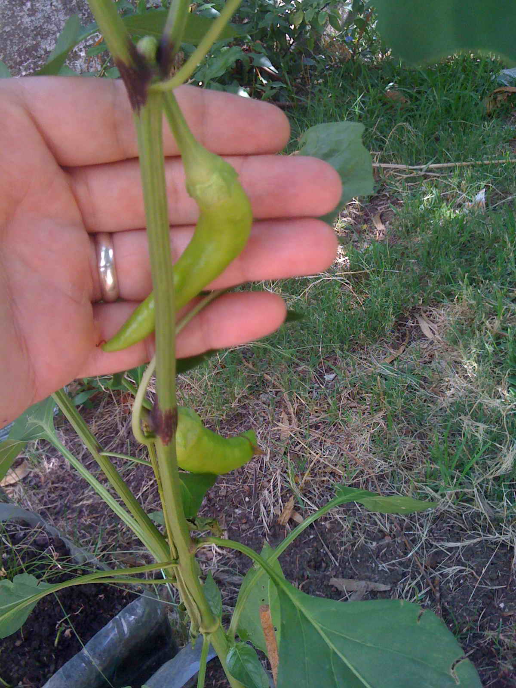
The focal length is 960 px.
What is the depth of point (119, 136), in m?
0.295
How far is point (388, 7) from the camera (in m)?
0.169
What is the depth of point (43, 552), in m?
0.409
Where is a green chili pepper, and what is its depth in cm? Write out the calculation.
Location: (208, 234)
Edge pixels: (137, 341), (220, 158)
Span in the image = √((220 − 137)² + (341 − 158)²) = 201 px
Real span ≈ 5.0 cm
Distance from the camera = focal length × real span / span in the image = 960 × 5.0 / 201 = 23.9 cm
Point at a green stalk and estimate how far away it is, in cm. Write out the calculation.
Location: (113, 479)
Edge pixels: (53, 395), (164, 560)
Span in the image = √((164 − 53)² + (560 − 395)²) = 199 px
Real span ≈ 6.1 cm
Distance from the camera = focal length × real span / span in the image = 960 × 6.1 / 199 = 29.4 cm
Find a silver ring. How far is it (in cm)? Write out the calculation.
Location: (106, 267)
Edge pixels: (102, 232), (111, 301)
Span in the image = √((111 − 102)² + (301 − 232)²) = 70 px
Real span ≈ 2.3 cm
Distance from the camera = focal length × real span / span in the image = 960 × 2.3 / 70 = 31.5 cm
